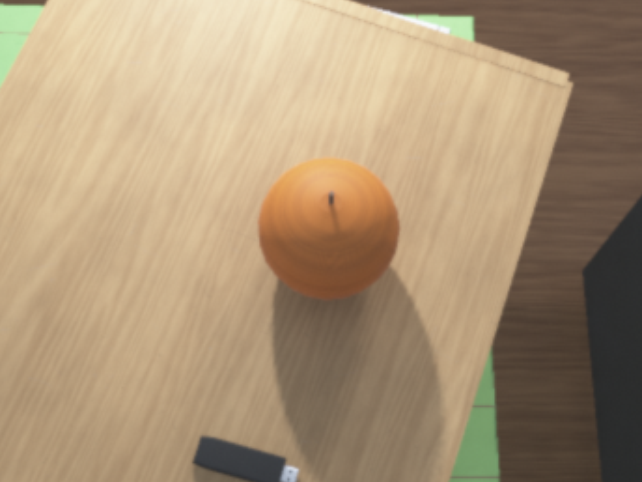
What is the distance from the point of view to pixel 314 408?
1.546 feet

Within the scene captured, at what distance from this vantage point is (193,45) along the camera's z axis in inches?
21.39

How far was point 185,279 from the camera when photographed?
49.4 cm

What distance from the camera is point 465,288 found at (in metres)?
0.495

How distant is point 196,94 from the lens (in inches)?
20.95

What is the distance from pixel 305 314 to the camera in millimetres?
488
